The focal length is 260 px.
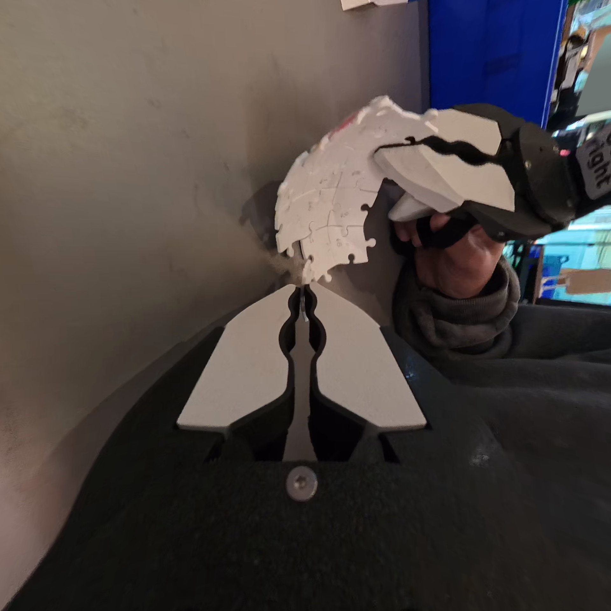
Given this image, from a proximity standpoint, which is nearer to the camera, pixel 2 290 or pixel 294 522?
pixel 294 522

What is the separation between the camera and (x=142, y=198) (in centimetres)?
9.5

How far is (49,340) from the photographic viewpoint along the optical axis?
82 millimetres

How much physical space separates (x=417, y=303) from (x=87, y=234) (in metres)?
0.276

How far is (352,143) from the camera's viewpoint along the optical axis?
130 mm

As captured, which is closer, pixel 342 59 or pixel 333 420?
pixel 333 420

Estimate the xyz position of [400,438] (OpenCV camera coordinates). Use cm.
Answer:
(2.2, 3.1, 6.1)

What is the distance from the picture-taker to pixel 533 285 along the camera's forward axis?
6.760 ft

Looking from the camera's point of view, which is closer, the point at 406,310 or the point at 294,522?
the point at 294,522

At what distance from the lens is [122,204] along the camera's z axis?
0.299 ft

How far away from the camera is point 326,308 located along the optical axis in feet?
0.344

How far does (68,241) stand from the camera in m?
0.082

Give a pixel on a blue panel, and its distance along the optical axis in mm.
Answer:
(489, 49), 242 mm

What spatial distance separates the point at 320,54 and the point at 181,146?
0.382ft

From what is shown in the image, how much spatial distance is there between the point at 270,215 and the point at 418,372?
4.34 inches

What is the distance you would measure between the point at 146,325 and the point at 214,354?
0.131 ft

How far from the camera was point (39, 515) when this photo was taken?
0.085m

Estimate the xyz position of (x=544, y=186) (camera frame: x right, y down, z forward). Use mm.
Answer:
(155, -77, 165)
